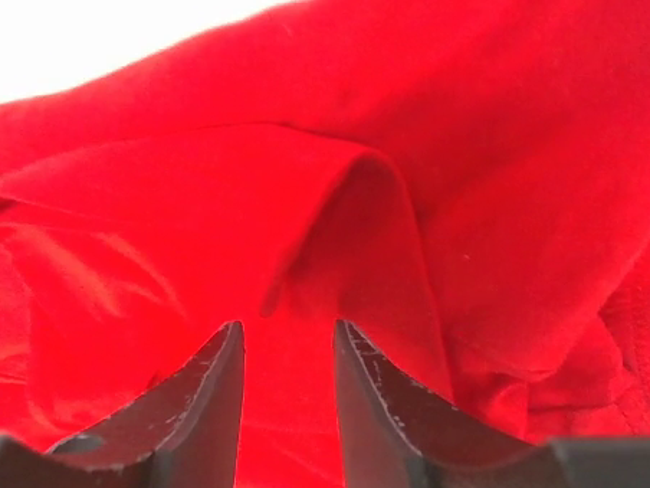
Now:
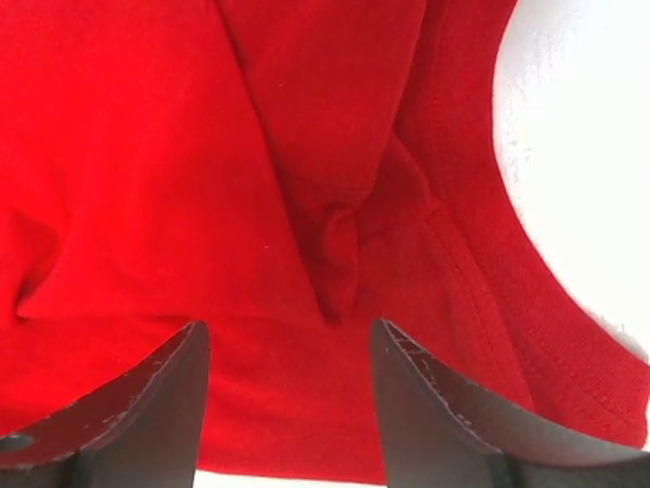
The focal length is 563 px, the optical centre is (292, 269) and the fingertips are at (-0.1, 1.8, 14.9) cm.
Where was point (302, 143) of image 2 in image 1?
[482, 313]
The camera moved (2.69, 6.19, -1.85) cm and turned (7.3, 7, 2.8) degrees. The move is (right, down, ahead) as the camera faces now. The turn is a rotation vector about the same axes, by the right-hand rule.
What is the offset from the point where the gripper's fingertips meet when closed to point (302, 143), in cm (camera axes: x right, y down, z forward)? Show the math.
Match in image 1: (482, 313)
Lens distortion: small
Without the rotation = (482, 313) rotated by (-7.3, -7, -2.8) degrees = (414, 376)
Disparity in y = 376 - 143 = 233 px
Pixels from centre = 376 - 269 = 107 px
Depth = (focal length * move down - pixels from centre * move ahead) / disparity = (563 * 6.19 - 107 * (-1.85)) / 233 = (3484.97 - (-197.95)) / 233 = 3682.92 / 233 = 15.8 cm
Right of the camera = (x - centre x) * depth / focal length = (302 - 292) * 15.8 / 563 = 0.3 cm
Down from the camera = (y - centre y) * depth / focal length = (143 - 269) * 15.8 / 563 = -3.5 cm
From the fingertips = (right, down, depth) - fingertips = (0.3, -3.5, 15.8) - (-0.1, 1.8, 14.9) = (0.4, -5.3, 0.9) cm
Between the fingers? no
